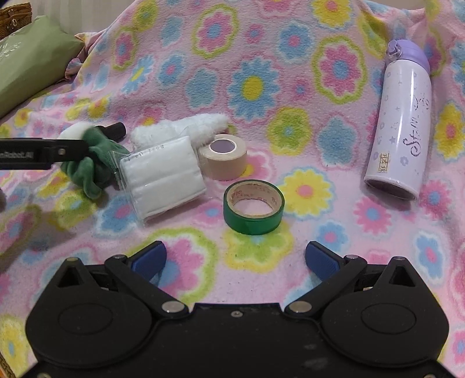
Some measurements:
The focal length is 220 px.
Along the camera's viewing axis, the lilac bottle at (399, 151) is 15.6 centimetres out.
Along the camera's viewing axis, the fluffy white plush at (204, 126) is 20.8 centimetres out.
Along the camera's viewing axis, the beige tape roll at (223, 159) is 19.8 centimetres out.
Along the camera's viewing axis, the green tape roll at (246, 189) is 18.4 centimetres out.
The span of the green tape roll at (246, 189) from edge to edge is 4.5 centimetres.
